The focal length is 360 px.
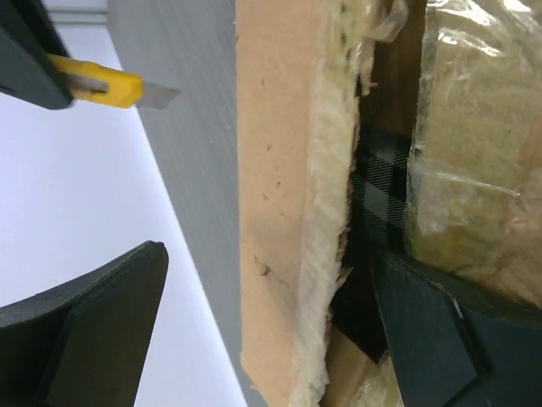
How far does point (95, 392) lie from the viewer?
0.09 metres

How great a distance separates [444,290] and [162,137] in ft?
1.99

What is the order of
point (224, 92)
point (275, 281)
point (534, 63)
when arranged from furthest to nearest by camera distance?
point (224, 92)
point (275, 281)
point (534, 63)

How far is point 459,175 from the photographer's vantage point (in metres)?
0.09

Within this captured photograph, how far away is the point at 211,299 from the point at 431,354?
0.58 m

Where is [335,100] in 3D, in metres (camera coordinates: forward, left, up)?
(0.096, -0.017, 0.028)

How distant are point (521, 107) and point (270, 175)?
8.9 cm

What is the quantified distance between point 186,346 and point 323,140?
0.62m

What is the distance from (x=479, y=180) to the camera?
82 millimetres

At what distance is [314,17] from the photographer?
9.6 cm

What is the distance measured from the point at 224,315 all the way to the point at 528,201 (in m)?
0.57

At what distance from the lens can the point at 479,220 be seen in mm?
85

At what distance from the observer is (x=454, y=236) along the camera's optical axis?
0.302 feet

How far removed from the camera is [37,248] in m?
0.59

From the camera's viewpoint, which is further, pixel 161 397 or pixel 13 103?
pixel 13 103

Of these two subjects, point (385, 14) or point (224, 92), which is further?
point (224, 92)

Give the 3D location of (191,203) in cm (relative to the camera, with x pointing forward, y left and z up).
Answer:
(58.9, 13.1, -0.1)

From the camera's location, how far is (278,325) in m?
0.17

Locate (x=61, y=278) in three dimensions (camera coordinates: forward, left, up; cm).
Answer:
(59.5, 35.0, -12.5)

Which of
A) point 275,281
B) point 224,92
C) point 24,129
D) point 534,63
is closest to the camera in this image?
point 534,63

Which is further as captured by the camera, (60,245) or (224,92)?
(60,245)

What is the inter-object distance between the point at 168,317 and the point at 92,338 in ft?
1.95

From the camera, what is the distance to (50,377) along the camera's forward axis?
0.238 ft
